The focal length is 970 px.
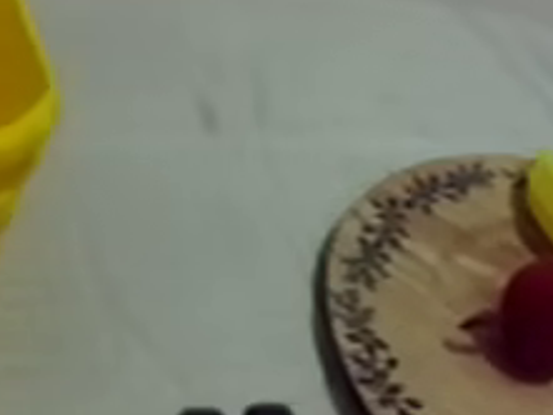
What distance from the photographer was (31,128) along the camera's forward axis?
0.978 feet

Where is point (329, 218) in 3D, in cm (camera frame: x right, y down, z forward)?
(2.7, 0.6, 49.9)

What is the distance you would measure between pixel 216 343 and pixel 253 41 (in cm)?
29.0

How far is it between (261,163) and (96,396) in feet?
0.645

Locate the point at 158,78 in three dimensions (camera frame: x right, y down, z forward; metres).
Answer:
(-0.070, -0.077, 0.573)

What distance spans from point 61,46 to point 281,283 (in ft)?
0.742

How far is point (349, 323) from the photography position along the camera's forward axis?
424 millimetres

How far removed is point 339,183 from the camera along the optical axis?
52.9 centimetres

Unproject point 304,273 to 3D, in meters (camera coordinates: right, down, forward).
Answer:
(0.013, 0.031, 0.459)

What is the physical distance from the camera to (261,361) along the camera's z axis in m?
0.406

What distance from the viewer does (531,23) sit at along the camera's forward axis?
814 mm

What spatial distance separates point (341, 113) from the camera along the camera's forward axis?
59.2 centimetres

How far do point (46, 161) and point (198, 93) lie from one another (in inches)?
4.85

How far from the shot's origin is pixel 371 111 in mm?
605

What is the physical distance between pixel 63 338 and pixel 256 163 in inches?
6.94

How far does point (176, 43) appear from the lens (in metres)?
0.611

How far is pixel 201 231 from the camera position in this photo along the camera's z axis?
464 millimetres

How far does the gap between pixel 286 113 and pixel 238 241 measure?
0.132 m
